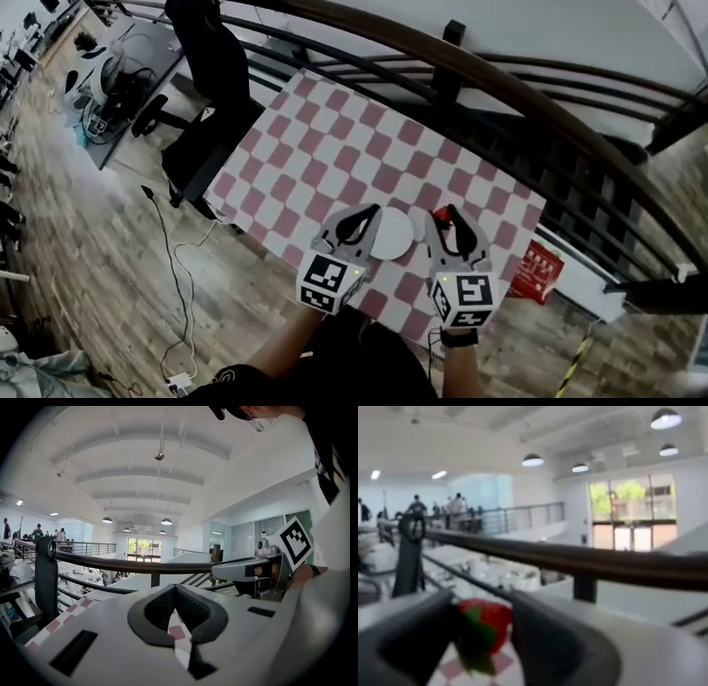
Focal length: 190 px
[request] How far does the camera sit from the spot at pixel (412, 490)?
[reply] Roughly 512 cm.
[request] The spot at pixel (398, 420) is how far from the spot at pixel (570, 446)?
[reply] I'd say 596 cm.
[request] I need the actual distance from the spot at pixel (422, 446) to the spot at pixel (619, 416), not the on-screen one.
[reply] That's roughly 600 cm.
